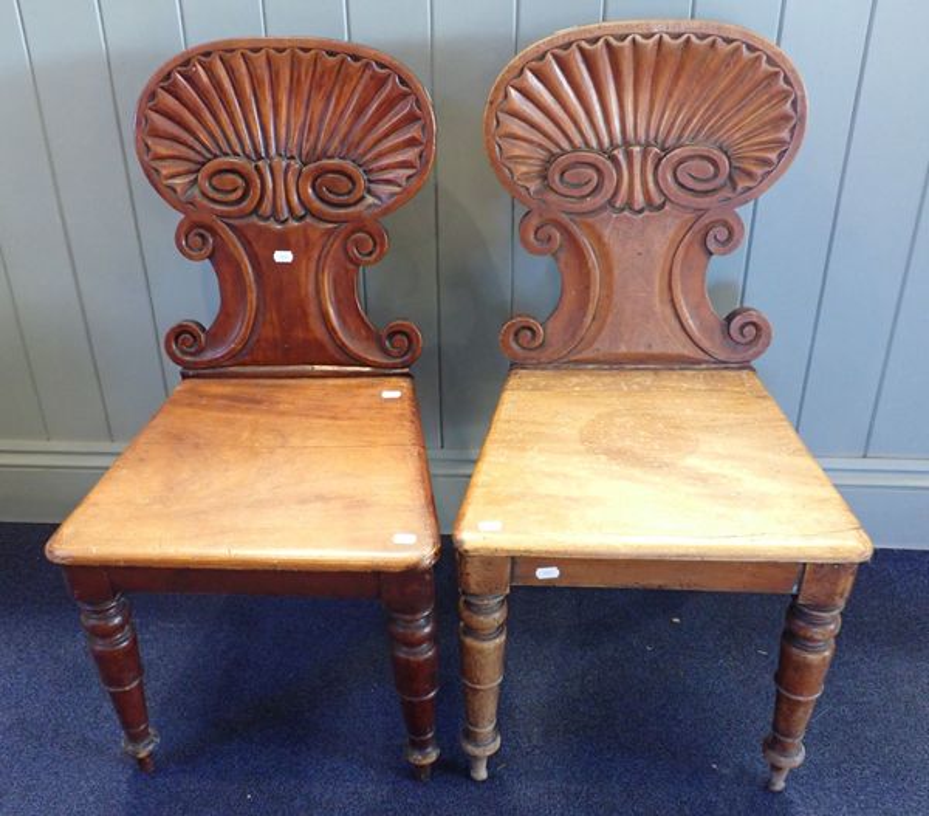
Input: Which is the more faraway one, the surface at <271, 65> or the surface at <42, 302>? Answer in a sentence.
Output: Of the surface at <271, 65> and the surface at <42, 302>, the one sitting further away is the surface at <42, 302>.
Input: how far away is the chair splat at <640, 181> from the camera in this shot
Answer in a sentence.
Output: The range from the camera to the chair splat at <640, 181> is 1.70 meters.
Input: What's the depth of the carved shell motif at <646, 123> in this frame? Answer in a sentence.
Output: The camera sees the carved shell motif at <646, 123> at a depth of 1.68 meters.
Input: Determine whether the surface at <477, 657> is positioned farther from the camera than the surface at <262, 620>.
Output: no
